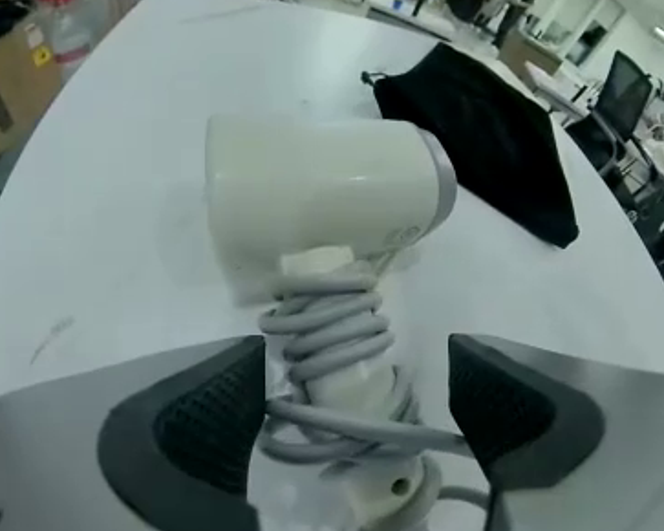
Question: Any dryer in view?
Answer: Yes.

